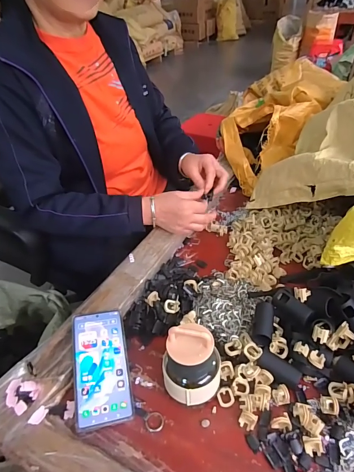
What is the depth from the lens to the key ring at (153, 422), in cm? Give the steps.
Edge pixels: (154, 411), (154, 432)
True span across the line of sight ~ 2.9 cm
Span in the image = 432 - 411 = 21 px
Focal length ~ 330 px
Depth = focal length * true span / span in the image = 330 * 2.9 / 21 = 45.6 cm
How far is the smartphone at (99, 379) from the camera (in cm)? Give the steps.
Edge pixels: (91, 313), (105, 426)
True span across the line of sight ~ 16.6 cm
Span in the image = sqrt((105 - 91)**2 + (426 - 313)**2) = 114 px
Depth = focal length * true span / span in the image = 330 * 16.6 / 114 = 48.1 cm
